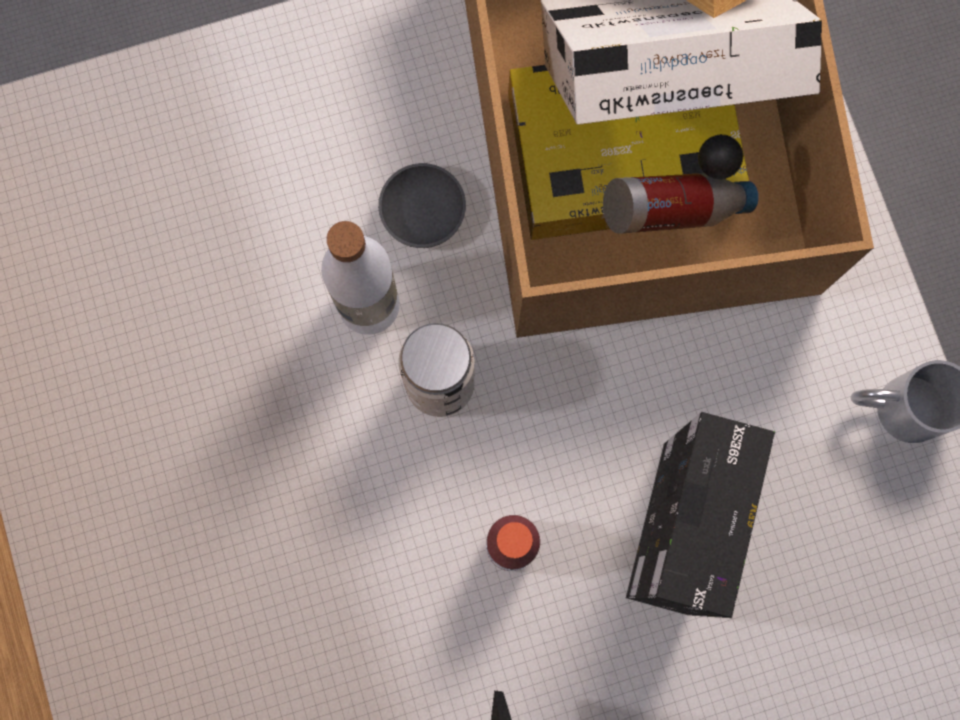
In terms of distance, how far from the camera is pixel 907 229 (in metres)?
2.12

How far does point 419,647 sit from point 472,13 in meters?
0.59

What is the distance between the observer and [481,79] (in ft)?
4.01

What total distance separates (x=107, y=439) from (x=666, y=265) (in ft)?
1.84

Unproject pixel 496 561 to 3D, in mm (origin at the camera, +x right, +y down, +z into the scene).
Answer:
(14, 176, 1132)

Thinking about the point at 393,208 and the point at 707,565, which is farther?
the point at 393,208

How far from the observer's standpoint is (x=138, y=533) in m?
1.22

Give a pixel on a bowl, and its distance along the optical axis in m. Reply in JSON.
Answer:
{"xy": [422, 205], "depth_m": 1.271}

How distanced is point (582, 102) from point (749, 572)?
18.31 inches

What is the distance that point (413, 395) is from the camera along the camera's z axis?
1151 mm

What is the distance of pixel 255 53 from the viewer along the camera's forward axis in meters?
1.30

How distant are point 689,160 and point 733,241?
10.1 centimetres

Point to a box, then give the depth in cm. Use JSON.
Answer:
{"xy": [701, 517], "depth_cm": 100.9}

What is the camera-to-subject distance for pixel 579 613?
3.950 ft

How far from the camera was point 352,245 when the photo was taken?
40.52 inches

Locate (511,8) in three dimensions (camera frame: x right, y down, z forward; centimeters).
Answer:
(3.2, -35.6, 131.1)

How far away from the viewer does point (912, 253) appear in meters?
2.12

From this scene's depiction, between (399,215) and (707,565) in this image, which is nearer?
(707,565)

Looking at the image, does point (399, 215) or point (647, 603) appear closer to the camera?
point (647, 603)
